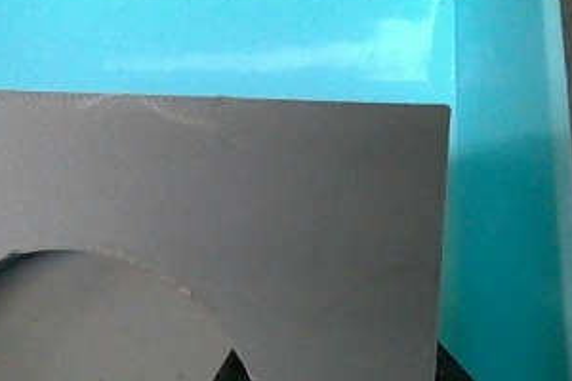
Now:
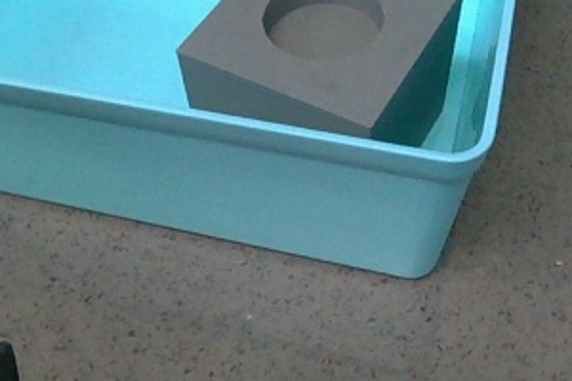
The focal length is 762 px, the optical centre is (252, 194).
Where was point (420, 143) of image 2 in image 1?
hidden
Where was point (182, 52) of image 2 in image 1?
out of view
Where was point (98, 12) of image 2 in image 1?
out of view
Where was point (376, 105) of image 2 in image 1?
out of view
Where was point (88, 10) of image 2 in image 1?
out of view
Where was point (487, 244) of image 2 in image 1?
out of view
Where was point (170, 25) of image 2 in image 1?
hidden
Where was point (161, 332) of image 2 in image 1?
out of view
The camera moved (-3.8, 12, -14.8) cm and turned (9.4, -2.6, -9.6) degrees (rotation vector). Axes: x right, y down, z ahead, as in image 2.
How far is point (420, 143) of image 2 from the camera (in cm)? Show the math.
In image 1: hidden, so can't triangulate
Depth ≈ 37.1 cm
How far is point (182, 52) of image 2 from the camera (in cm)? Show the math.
In image 1: out of view, so can't triangulate
Depth ≈ 31.2 cm
